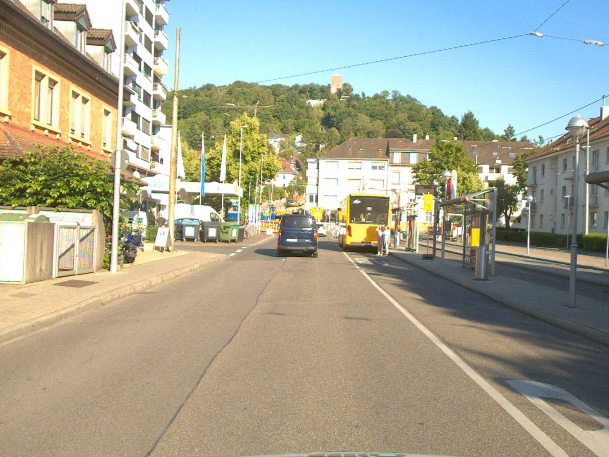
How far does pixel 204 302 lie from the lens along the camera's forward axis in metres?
12.7

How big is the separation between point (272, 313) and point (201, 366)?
4.17m

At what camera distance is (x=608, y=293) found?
1631cm

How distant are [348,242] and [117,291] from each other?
2224 cm

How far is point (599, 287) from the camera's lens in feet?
59.7

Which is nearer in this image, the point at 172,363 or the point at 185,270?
the point at 172,363

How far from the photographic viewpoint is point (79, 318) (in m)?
10.7

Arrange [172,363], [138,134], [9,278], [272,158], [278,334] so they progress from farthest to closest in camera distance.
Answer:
[272,158], [138,134], [9,278], [278,334], [172,363]

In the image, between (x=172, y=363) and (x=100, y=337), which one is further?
(x=100, y=337)

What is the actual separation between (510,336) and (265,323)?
3.82 meters

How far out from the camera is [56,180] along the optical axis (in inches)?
702

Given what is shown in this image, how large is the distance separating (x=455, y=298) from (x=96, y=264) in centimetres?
954

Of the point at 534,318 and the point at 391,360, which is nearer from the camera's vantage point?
the point at 391,360

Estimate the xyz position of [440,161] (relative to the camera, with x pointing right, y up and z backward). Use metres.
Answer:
(16.47, 7.72, -73.59)

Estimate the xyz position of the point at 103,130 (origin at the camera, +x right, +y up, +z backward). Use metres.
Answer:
(-9.60, 4.49, -29.70)

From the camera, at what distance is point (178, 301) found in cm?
1300

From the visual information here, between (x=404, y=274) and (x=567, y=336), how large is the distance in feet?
38.8

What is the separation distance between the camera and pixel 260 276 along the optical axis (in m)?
19.2

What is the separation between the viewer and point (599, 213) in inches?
2301

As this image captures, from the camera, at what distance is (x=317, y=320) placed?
10416 mm

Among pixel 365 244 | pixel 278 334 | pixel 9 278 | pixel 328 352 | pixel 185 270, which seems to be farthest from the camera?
pixel 365 244

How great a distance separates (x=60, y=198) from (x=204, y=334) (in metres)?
10.5

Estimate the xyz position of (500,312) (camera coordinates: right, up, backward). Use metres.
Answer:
(3.88, -1.58, -12.04)
